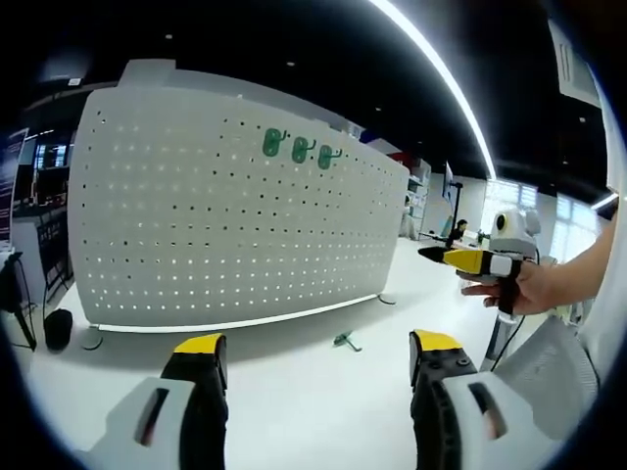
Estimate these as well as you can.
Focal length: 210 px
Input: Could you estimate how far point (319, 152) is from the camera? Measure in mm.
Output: About 338 mm
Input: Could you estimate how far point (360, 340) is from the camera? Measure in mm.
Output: About 358 mm
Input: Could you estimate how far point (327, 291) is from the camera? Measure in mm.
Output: About 441 mm
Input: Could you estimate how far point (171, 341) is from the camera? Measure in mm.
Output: About 240 mm
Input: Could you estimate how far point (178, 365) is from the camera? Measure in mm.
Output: About 63 mm
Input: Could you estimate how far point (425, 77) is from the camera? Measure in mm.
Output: About 1751 mm
